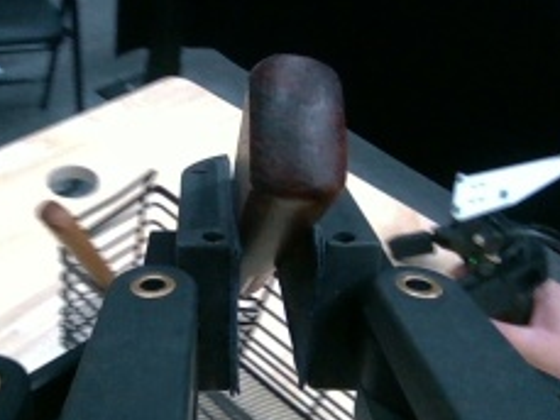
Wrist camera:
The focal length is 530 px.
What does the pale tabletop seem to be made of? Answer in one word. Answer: Wood
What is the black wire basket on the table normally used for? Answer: It is normally used for holding and carrying things.
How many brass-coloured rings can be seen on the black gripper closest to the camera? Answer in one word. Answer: Two
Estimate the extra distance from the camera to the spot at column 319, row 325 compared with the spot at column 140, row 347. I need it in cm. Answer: approximately 2.4 centimetres
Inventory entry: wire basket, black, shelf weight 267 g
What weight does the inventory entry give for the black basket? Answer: The entry gives a weight of 267 g.
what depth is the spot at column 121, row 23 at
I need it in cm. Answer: approximately 152.1 centimetres
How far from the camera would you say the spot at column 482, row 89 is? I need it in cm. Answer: approximately 119.3 centimetres
